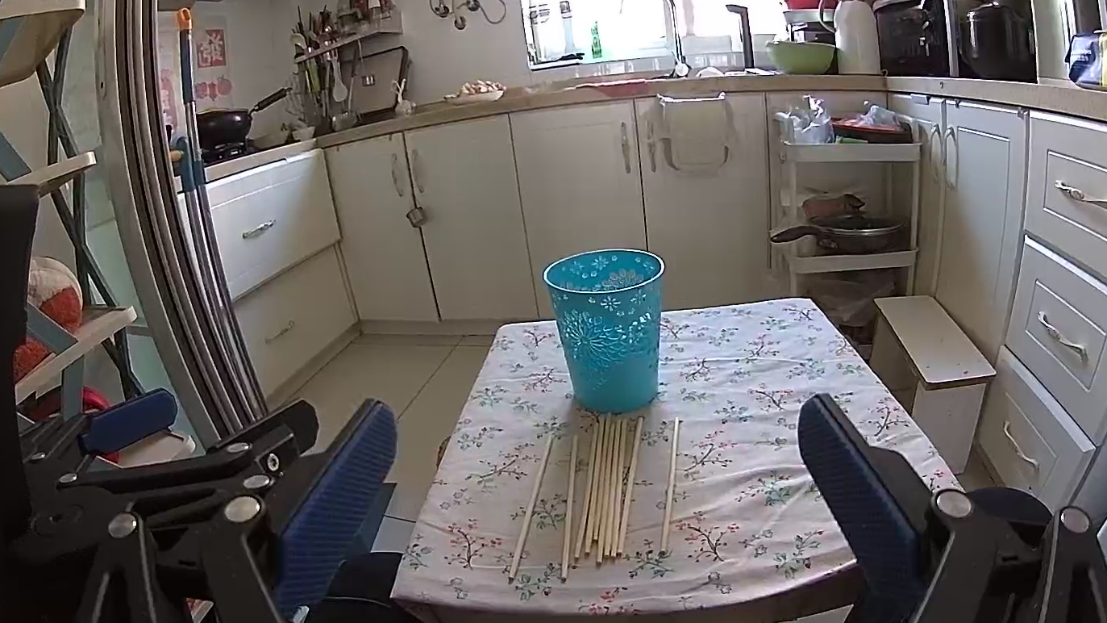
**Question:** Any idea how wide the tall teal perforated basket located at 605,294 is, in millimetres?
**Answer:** About 107 mm.

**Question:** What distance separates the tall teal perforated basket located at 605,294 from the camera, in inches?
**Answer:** About 19 in.

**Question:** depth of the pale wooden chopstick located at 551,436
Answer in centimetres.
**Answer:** Maybe 51 cm.

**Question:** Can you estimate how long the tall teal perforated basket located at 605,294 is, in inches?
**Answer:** I'd guess 8 in.

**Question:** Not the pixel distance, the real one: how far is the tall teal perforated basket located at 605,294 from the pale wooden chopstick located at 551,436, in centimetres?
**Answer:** It's about 17 cm.

